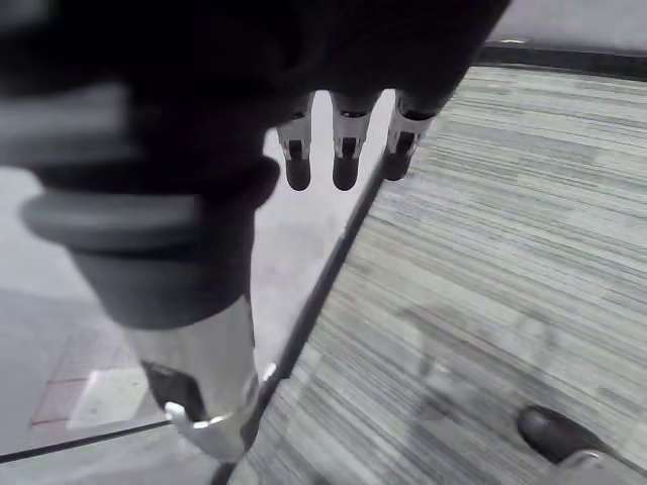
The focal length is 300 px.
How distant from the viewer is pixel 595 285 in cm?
48.4

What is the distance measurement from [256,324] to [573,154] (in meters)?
0.660

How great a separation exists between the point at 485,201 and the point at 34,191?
684 millimetres

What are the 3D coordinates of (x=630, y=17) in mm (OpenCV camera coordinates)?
(479, -358, 432)

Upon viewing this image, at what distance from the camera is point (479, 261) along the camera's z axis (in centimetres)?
58.5

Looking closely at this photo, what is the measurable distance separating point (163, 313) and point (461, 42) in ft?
0.278

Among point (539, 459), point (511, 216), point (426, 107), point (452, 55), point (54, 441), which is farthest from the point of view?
point (511, 216)

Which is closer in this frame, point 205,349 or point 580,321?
point 205,349

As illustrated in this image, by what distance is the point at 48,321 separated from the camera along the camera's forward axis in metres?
0.321

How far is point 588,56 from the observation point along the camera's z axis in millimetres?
523

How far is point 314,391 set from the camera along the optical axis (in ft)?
2.317

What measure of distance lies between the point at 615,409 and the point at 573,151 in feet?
1.415

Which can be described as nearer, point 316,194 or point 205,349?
point 205,349

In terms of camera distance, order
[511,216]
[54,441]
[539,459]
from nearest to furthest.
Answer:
[54,441] < [539,459] < [511,216]

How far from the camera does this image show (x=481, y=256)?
1.923ft

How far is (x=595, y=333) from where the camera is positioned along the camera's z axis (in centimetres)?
46.9

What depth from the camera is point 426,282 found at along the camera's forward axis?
63.0cm

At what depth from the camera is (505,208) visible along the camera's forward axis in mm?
583

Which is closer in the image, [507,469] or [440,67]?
[440,67]

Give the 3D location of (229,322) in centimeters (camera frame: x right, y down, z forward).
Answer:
(-1.9, 1.6, 6.9)

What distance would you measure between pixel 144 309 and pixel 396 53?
0.073 meters

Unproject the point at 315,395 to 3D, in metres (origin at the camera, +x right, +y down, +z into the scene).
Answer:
(0.002, 0.329, 0.702)

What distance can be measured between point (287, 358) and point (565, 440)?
51.4 centimetres
